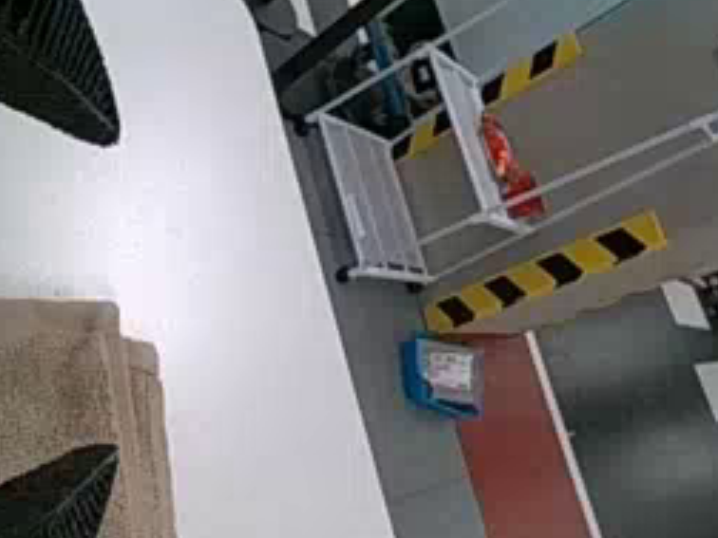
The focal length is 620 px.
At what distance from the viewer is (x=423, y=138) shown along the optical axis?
2205 mm

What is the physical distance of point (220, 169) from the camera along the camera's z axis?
1.236 feet

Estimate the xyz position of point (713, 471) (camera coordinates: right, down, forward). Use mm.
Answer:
(2760, 1577, 4705)

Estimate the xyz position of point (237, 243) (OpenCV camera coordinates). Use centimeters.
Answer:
(-7.1, -1.5, 36.4)

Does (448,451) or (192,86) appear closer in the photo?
(192,86)

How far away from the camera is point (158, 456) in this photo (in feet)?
0.850

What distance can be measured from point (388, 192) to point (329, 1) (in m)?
0.889

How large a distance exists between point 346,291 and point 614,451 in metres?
2.089

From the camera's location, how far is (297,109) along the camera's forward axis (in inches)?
79.74

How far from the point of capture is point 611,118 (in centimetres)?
181.6

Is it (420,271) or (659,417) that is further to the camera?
(659,417)

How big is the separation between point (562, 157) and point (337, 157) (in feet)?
2.288

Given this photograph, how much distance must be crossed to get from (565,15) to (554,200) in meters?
0.584

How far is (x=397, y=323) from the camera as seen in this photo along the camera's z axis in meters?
2.005

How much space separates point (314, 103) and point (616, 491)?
2.359m

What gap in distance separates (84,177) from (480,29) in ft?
6.569

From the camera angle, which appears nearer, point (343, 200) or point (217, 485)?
point (217, 485)

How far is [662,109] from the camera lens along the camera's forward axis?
1.731m

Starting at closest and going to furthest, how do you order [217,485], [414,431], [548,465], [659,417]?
[217,485]
[414,431]
[548,465]
[659,417]

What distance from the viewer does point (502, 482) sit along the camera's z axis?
2.148 meters

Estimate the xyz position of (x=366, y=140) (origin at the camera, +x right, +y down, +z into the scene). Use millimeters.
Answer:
(25, -444, 2167)

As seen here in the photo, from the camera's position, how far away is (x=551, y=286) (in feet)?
6.246

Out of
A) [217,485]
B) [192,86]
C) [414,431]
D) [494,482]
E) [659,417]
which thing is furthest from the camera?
[659,417]
